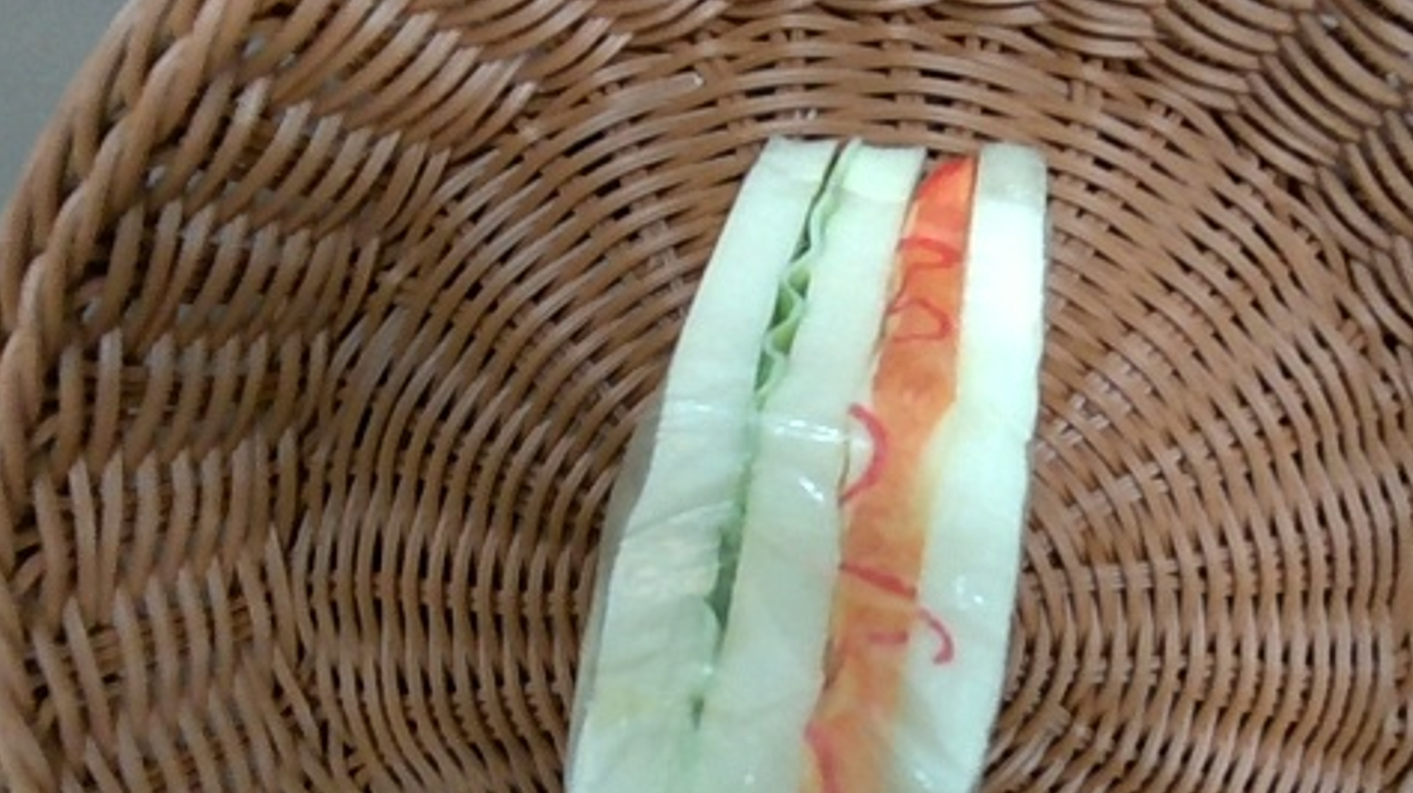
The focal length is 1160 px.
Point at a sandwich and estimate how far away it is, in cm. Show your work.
Location: (821, 630)
Endpoints: (590, 623), (1002, 688)
Size in pixels = √((1002 - 590)² + (688 - 623)²) = 417 px
Physical size ≈ 5.0 cm
Depth = focal length · physical size / size in pixels = 1160 · 5.0 / 417 = 13.9 cm
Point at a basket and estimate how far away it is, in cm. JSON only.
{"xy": [1381, 484], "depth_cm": 21.5}
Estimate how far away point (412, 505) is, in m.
0.218
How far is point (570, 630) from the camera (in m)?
0.222
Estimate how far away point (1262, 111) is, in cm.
19.7
